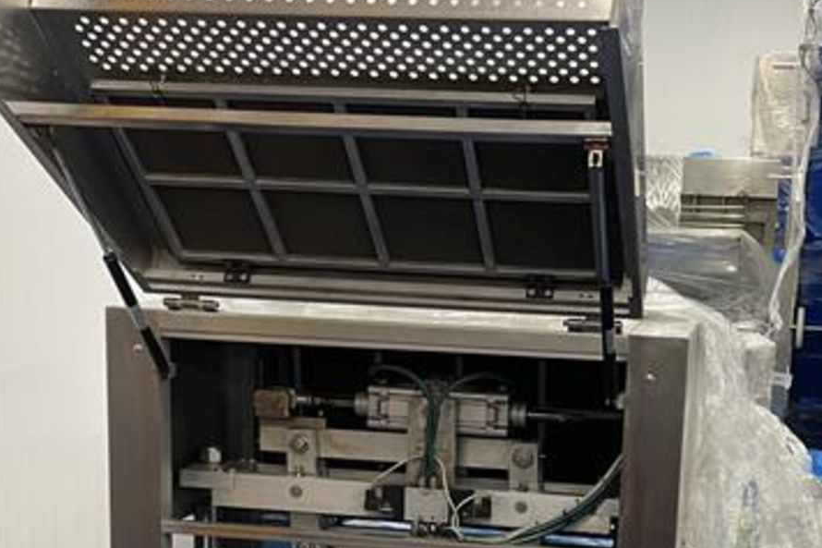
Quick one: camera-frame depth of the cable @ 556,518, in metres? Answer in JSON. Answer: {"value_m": 2.58}
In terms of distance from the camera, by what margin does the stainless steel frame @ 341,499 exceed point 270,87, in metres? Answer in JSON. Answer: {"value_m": 0.38}
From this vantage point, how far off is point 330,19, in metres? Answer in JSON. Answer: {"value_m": 2.14}
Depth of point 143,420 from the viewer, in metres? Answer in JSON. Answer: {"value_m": 2.54}
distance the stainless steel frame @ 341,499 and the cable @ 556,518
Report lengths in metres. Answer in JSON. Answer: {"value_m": 0.36}
